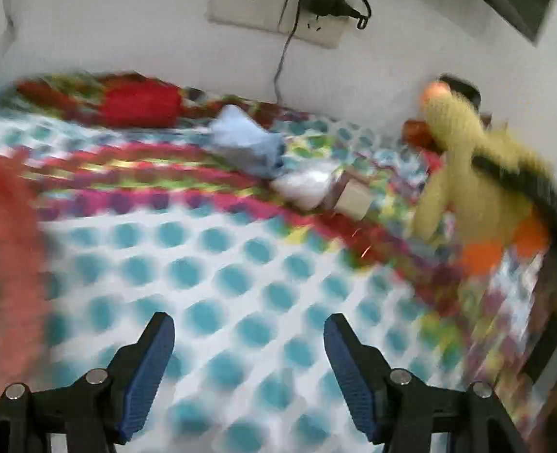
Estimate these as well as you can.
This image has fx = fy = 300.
whether the red tray at pixel (11,203) is farther from the viewer than the light blue cloth at pixel (249,140) Answer: No
whether point (59,106) is farther from the viewer than point (162,360) Answer: Yes
whether point (114,171) is farther from the viewer than point (374,159) Answer: No
whether point (229,76) is farther from the viewer than point (344,234) Answer: Yes
Is point (483,102) less than 30 in from the camera? Answer: Yes
Calculate the distance from point (114,171) to point (162,360). Answer: Roughly 8.1 in
